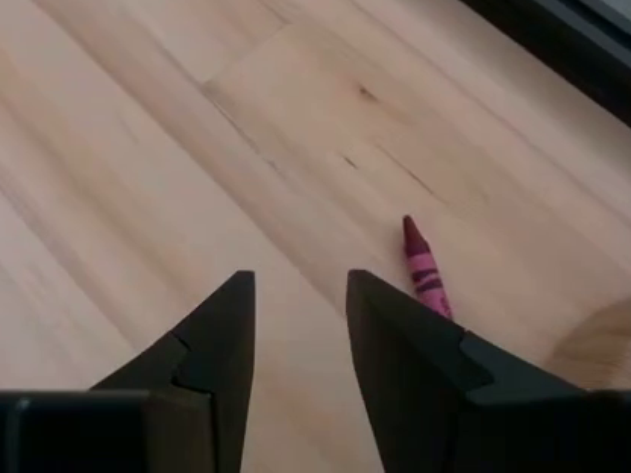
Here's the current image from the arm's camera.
Measured from the fingertips, the pinkish-red crayon located at (423, 269) is 6.7 cm away.
